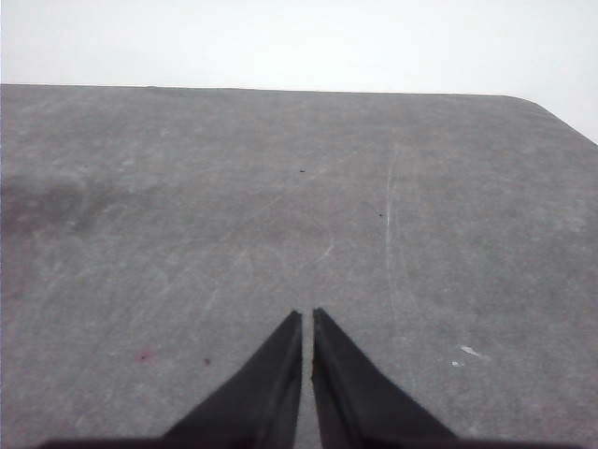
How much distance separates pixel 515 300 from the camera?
0.296m

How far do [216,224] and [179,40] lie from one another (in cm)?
41.7

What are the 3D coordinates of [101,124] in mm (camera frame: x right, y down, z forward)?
(-260, -125, 538)

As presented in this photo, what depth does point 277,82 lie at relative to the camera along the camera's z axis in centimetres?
68.3

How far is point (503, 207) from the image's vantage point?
1.320ft

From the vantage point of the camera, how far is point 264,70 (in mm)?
673

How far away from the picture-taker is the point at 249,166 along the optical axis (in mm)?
455

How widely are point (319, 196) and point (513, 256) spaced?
0.176 metres

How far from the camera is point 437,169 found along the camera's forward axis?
0.464 metres

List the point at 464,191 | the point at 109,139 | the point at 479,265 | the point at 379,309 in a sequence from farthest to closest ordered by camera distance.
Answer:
the point at 109,139
the point at 464,191
the point at 479,265
the point at 379,309

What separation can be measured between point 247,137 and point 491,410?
0.402 meters

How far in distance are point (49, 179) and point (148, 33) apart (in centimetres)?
33.2

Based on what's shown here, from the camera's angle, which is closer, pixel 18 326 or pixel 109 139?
pixel 18 326

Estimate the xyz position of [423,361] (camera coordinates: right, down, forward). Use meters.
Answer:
(0.069, 0.082, 0.251)

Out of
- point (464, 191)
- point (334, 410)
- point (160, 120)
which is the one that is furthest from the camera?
point (160, 120)

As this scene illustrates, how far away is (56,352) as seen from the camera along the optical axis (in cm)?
24.7

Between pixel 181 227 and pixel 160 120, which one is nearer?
pixel 181 227

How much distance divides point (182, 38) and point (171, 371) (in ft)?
1.832

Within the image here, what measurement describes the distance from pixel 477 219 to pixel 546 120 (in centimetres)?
33.1

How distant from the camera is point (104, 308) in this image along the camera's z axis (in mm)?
277

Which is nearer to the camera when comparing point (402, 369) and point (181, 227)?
point (402, 369)

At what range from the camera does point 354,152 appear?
496 mm

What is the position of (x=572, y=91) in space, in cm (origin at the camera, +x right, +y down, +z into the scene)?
(43.2, -21.5, 69.1)
